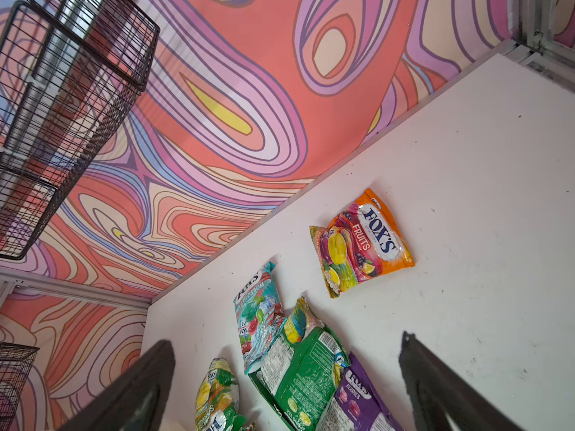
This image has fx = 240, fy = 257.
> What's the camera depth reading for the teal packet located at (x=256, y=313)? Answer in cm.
About 46.2 cm
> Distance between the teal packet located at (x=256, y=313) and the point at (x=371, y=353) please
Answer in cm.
About 21.4 cm
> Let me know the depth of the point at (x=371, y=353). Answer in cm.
About 34.8 cm
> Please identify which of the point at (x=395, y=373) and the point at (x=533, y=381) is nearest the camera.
The point at (x=533, y=381)
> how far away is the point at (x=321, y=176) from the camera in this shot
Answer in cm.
About 57.7 cm
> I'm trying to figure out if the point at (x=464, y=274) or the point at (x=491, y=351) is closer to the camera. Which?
The point at (x=491, y=351)
